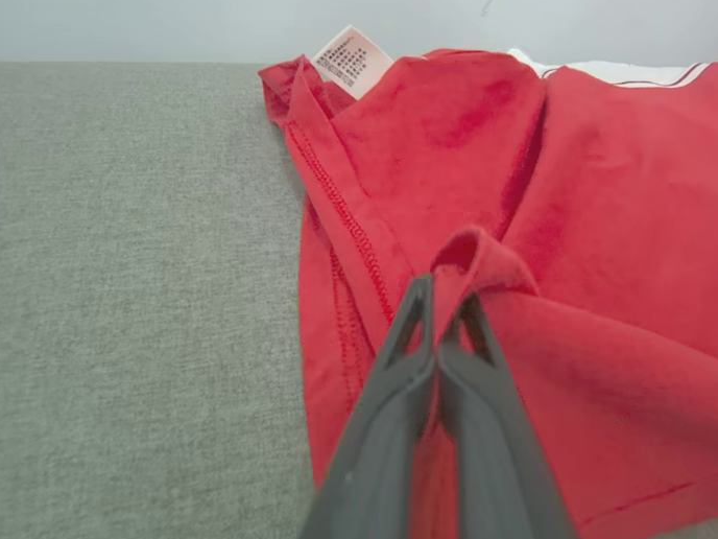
To grasp the white label @ (353, 62), the gripper must open about 2.7 centimeters.
The camera is separated from the white label @ (353, 62) by 23.8 centimeters.
